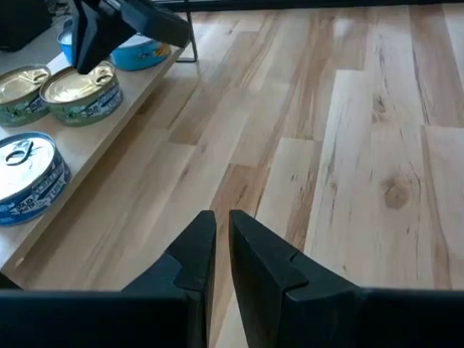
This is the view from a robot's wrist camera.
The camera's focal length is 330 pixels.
Query: If this photo were printed mirror-reversed across a two-page spread, which page would the gold-lidded tin at x=82, y=97 be on, right or left?
Result: right
Query: Suppose the blue-labelled tin at x=15, y=177 gets flicked horizontally so it crosses the whole picture before leaving. Does it go left or right?
Result: right
